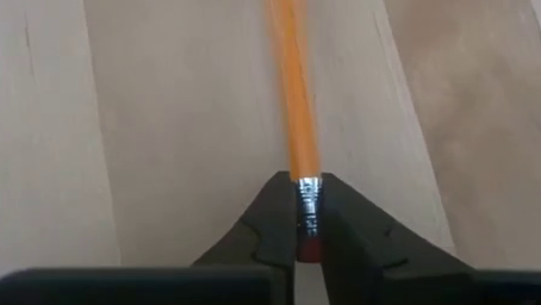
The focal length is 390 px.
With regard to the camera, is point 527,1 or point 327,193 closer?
point 327,193

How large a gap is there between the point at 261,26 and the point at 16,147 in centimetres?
7.9

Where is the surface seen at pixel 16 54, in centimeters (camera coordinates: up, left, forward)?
(2.9, 7.6, 11.3)

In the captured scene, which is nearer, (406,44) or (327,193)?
(327,193)

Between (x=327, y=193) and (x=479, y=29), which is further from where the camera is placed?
(x=479, y=29)

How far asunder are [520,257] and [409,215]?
0.033m

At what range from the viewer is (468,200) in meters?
0.111

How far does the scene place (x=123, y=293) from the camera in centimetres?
3.5

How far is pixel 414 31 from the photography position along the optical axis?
0.119 metres

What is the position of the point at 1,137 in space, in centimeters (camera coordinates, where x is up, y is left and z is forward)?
(0.4, 7.6, 10.9)

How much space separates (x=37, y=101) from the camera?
0.364 feet

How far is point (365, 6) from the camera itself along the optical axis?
12.0 cm

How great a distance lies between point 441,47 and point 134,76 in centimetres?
9.4

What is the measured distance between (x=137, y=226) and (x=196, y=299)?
0.253 feet

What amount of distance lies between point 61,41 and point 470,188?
12.8 cm

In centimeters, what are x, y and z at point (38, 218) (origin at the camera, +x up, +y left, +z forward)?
(-1.8, 6.3, 10.6)

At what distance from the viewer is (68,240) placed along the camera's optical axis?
0.105 meters

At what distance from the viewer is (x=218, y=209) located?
4.25 inches

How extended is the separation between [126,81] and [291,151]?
0.172 feet

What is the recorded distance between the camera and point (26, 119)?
0.110 m

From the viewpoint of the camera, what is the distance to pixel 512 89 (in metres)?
0.117
